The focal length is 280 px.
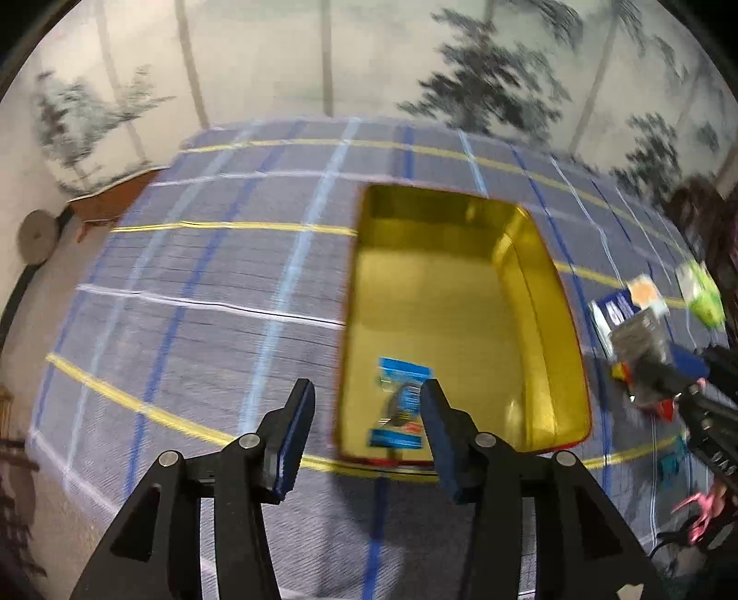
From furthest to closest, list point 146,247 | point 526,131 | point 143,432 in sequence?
point 526,131 → point 146,247 → point 143,432

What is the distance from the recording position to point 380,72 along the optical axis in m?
0.678

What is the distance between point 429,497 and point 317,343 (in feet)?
0.471

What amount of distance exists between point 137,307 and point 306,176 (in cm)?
26.6

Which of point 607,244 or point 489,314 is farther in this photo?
point 607,244

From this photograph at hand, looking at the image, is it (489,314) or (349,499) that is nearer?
(349,499)

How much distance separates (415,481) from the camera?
169 mm

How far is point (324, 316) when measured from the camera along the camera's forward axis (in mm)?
232

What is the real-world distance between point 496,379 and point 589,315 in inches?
5.94

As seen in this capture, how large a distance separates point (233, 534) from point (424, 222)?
300mm

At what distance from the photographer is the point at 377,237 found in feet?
0.927

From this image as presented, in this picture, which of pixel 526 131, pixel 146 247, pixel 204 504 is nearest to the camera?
pixel 204 504

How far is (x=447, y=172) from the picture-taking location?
0.360 metres

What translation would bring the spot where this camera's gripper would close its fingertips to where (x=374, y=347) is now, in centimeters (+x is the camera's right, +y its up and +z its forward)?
(0.5, 0.8, 9.0)

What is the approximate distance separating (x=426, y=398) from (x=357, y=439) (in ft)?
0.324

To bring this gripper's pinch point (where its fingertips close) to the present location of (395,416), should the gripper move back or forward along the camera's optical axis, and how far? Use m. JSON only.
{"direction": "forward", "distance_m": 0.043}

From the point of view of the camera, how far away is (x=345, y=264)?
262 mm

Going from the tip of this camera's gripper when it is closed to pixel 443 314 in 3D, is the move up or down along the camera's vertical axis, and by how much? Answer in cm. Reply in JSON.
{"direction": "up", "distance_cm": 3.4}

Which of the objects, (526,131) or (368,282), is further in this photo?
(526,131)

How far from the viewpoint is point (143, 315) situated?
0.226 meters

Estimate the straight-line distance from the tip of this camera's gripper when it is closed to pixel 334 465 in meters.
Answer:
0.083

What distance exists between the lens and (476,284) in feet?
0.843

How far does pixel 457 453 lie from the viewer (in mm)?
73

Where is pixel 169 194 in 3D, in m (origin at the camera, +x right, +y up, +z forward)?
(-0.309, 0.185, 0.333)

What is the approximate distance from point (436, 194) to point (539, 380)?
0.198 metres

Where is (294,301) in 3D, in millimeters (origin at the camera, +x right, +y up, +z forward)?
(-63, 11, 239)

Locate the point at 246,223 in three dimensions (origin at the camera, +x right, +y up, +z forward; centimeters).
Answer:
(-13.8, 10.3, 29.1)
